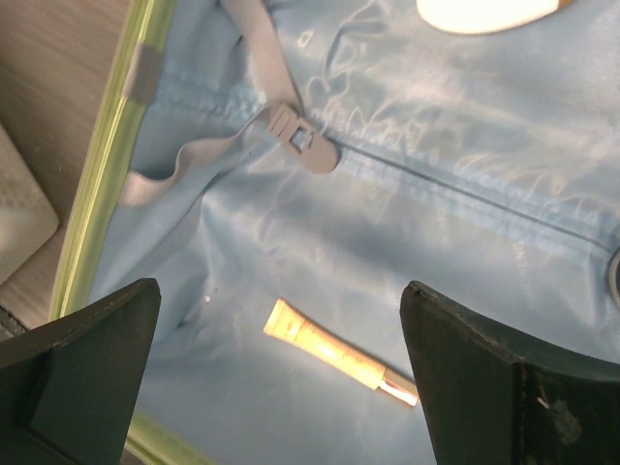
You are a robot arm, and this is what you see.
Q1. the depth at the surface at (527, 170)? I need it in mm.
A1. 276

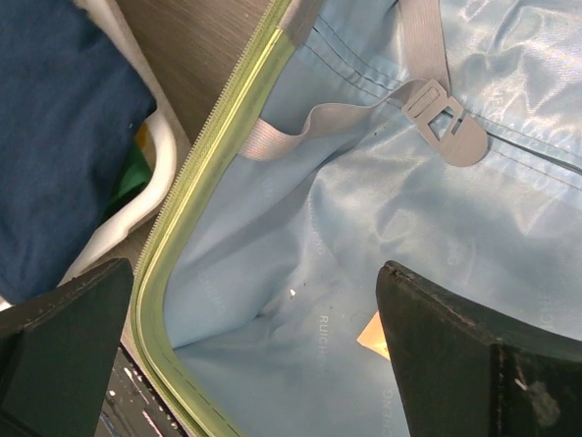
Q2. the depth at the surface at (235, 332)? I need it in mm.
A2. 284

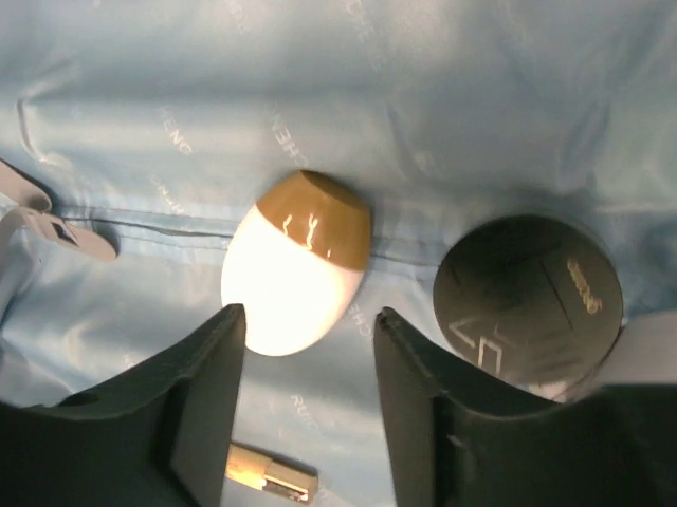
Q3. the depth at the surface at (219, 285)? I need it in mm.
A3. 246

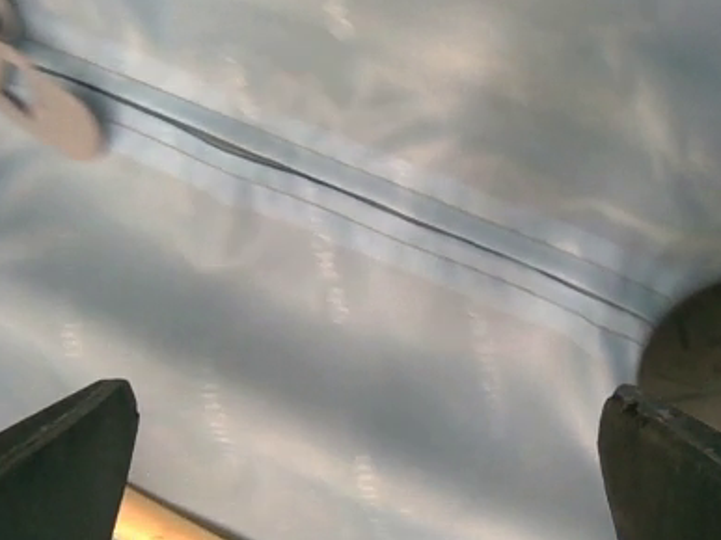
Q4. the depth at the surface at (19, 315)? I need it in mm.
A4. 278

